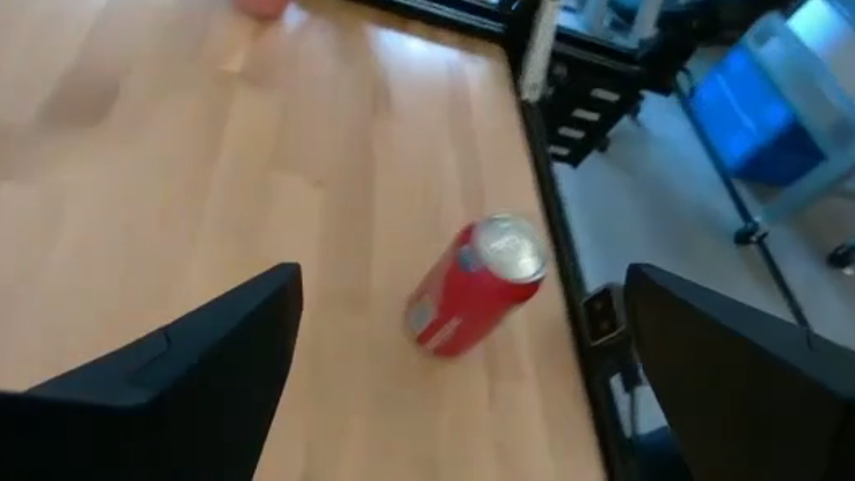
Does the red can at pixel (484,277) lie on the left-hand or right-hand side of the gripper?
The answer is right.

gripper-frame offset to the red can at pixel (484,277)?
It's 35 mm to the right, 110 mm down and 201 mm forward in the gripper's frame.

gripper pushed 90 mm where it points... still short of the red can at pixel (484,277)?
Yes.

